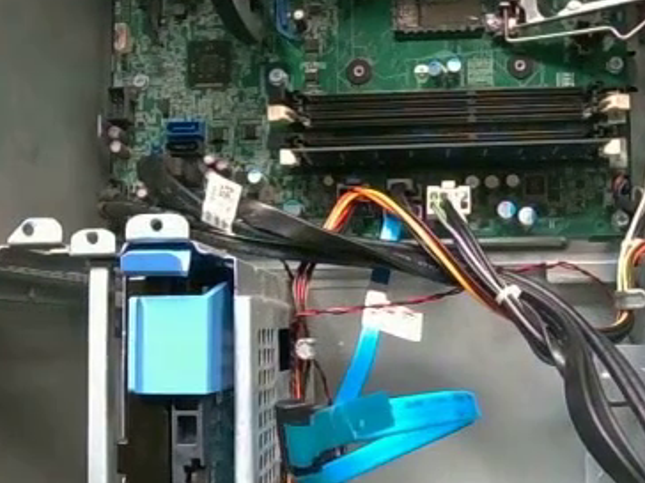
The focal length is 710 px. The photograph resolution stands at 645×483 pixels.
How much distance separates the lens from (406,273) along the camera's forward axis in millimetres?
282

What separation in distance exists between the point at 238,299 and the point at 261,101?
6.54 inches

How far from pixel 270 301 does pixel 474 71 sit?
0.547 ft

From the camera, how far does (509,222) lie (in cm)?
31.5

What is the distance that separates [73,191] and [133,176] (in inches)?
1.75

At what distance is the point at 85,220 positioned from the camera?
1.042 feet

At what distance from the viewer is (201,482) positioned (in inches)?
7.46

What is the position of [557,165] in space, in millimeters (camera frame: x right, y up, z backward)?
(107, 35, -316)

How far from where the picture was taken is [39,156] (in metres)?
0.277

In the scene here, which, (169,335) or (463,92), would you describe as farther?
(463,92)

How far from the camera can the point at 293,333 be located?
0.867ft

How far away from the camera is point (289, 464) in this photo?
0.245 metres

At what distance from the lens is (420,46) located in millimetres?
334

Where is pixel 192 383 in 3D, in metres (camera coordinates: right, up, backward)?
(-0.034, -0.038, -0.187)

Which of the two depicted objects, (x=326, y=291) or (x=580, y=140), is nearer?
(x=580, y=140)

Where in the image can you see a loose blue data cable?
(376, 425)

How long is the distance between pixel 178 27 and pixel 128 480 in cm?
23.3

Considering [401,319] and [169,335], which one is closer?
[169,335]
